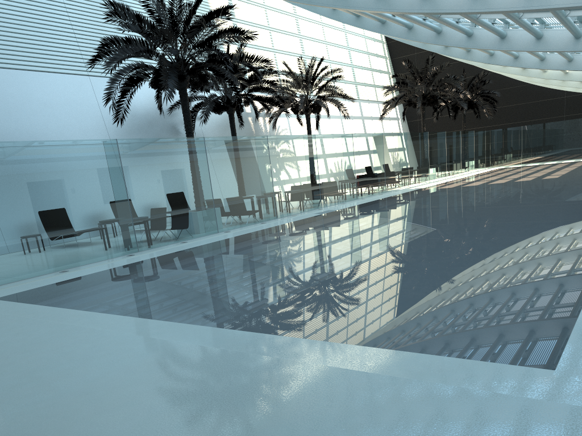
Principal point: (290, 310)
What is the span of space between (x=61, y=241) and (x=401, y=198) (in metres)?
13.0

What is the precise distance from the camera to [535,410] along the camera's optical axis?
2.95 metres

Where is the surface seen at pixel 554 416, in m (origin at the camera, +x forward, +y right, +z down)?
(2.86, 1.52, 0.61)

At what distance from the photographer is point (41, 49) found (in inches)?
673

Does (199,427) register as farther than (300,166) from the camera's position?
No

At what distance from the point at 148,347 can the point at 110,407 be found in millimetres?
1325

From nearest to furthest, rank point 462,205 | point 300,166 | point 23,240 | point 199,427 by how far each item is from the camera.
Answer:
point 199,427 < point 23,240 < point 462,205 < point 300,166

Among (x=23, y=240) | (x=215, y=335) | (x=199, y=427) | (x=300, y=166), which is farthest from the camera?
(x=300, y=166)

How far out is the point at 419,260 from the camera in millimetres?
7680

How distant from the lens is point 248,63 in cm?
1427

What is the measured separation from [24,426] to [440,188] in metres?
21.9

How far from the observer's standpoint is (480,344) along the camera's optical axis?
163 inches

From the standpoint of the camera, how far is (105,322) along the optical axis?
612 cm

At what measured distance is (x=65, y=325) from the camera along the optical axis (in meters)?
6.12

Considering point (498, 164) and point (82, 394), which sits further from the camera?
point (498, 164)

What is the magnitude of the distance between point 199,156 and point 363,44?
94.8 ft

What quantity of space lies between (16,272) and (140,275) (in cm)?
271

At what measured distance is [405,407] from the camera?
10.3 ft

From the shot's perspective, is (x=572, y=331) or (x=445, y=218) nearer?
(x=572, y=331)

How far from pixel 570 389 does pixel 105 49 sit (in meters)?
13.7

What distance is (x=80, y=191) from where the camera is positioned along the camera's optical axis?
10776 mm

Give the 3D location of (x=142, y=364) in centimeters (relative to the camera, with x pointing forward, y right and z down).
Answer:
(445, -133, 49)

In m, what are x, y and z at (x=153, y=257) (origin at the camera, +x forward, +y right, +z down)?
(11.29, -3.14, -1.20)
